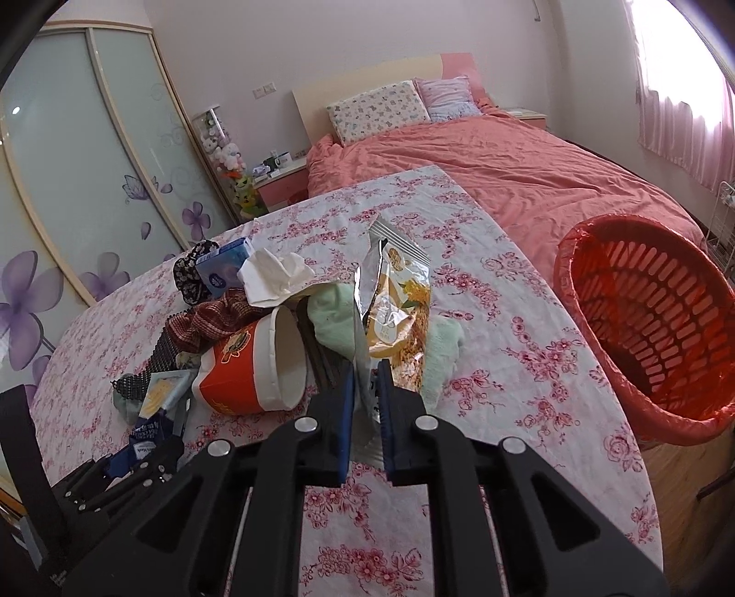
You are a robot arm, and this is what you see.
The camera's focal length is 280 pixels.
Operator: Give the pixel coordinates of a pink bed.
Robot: column 505, row 169
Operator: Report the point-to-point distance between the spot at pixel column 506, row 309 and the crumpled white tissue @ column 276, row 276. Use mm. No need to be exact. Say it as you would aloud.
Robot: one hundred seventy-seven millimetres
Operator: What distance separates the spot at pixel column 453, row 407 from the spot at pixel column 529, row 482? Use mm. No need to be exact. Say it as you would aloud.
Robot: one hundred ten millimetres
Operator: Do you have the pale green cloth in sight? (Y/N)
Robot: Y
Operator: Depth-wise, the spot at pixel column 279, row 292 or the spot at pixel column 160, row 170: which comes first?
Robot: the spot at pixel column 279, row 292
